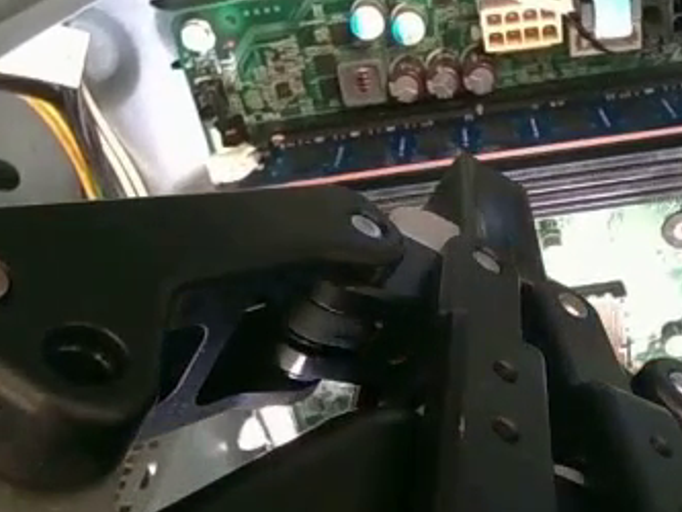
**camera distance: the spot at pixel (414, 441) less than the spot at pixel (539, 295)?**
yes

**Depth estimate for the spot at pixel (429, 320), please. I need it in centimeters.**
10.4

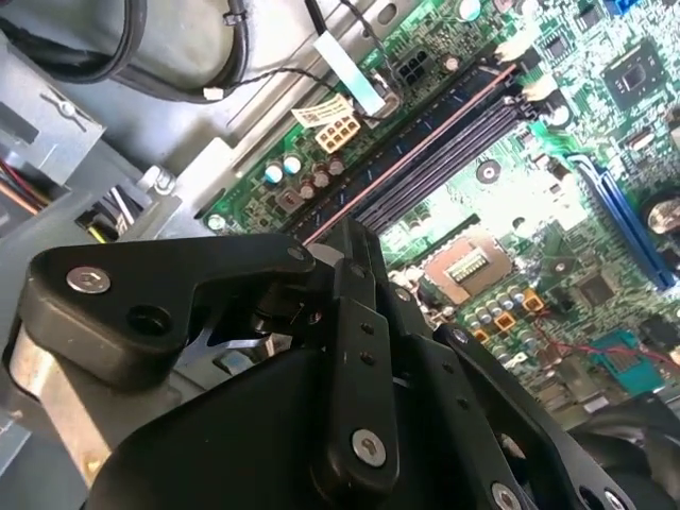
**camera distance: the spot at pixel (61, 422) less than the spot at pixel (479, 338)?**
yes

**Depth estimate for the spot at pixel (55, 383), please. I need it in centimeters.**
6.5

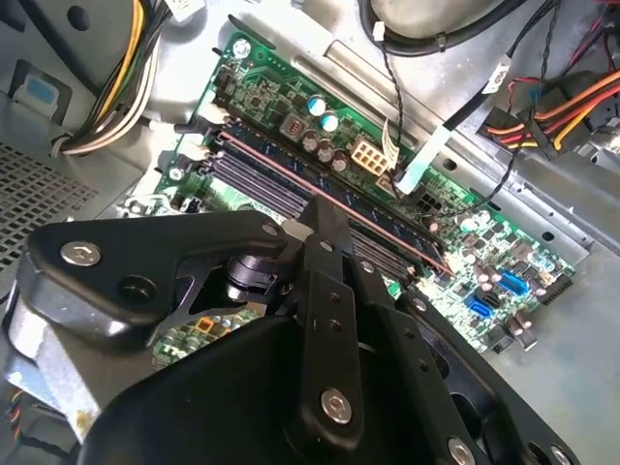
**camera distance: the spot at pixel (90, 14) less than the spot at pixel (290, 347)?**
no

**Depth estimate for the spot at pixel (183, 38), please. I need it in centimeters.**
18.3

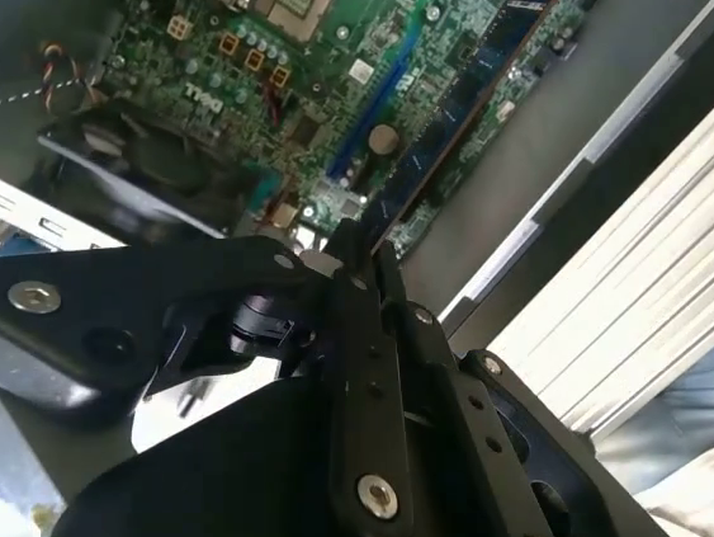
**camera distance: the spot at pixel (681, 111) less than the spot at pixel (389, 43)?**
yes

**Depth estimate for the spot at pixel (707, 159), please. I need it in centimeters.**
36.9

